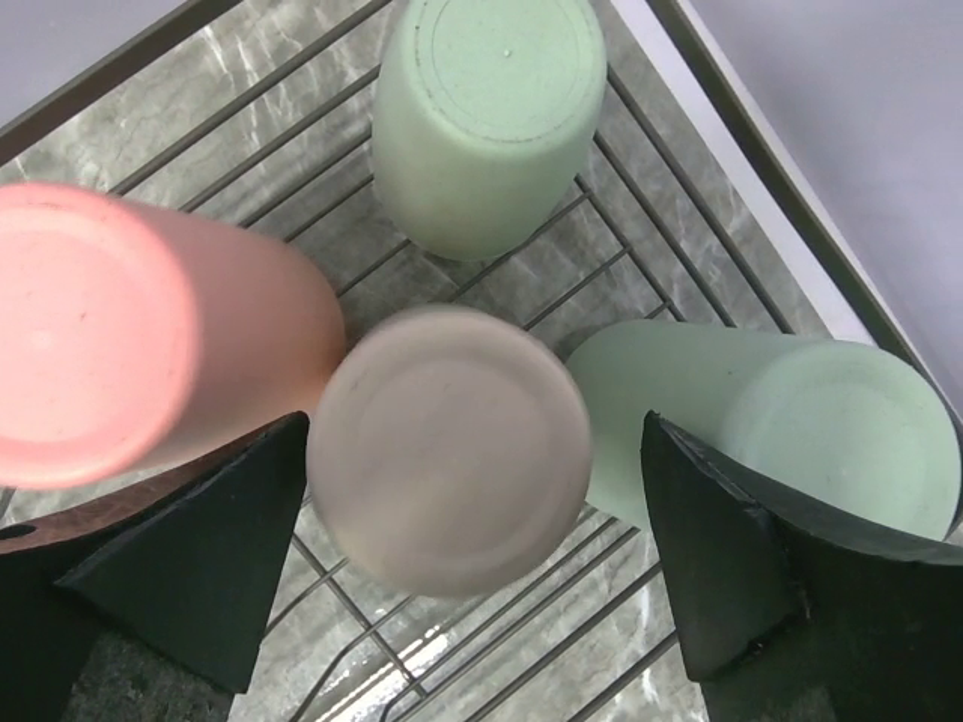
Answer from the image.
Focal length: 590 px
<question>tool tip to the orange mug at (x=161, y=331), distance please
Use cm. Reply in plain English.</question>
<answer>Roughly 7.3 cm.</answer>
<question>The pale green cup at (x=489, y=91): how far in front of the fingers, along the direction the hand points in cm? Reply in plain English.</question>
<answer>6.2 cm in the pointing direction.</answer>
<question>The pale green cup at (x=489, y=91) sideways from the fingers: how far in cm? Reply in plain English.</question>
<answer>About 0.4 cm right.</answer>
